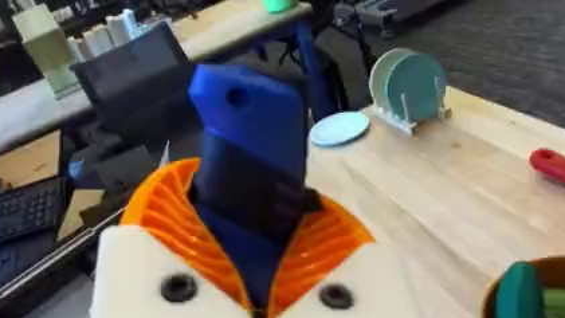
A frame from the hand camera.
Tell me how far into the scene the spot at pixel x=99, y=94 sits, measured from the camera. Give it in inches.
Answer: About 80.1 in.
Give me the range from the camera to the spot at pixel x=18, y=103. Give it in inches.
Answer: 99.3 in, roughly.
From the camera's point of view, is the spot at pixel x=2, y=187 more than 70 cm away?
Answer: yes
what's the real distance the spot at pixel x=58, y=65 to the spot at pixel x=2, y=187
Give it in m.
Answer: It's about 0.953 m.
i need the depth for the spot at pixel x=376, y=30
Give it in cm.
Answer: Approximately 408.1 cm.
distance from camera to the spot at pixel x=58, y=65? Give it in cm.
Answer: I'd estimate 235.7 cm.
